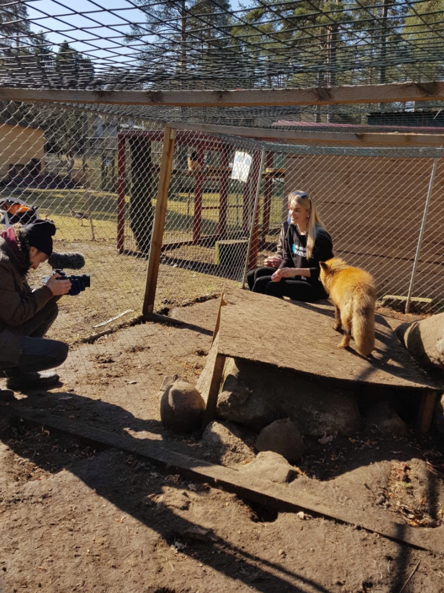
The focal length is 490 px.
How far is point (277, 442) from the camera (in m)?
2.969
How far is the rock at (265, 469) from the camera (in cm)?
274.1
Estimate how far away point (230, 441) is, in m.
3.014
